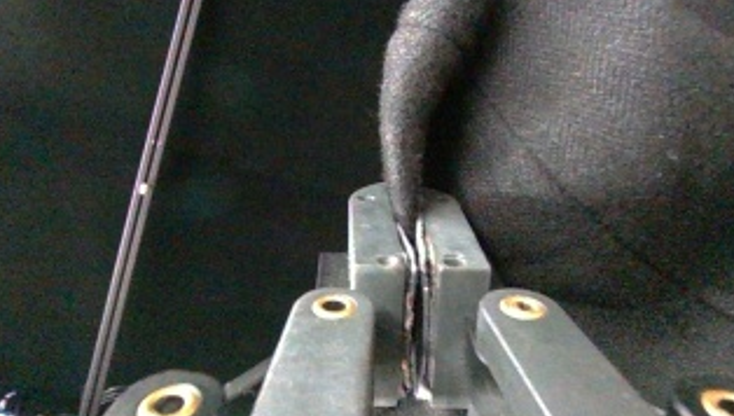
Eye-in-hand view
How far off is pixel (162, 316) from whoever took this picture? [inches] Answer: 48.2 in.
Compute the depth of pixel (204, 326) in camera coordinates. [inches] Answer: 49.8 in.
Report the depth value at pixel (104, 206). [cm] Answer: 110.7 cm.
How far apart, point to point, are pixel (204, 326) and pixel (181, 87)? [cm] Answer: 58.6 cm.
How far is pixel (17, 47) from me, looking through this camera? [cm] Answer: 97.6 cm.
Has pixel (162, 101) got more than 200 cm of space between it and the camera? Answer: No.
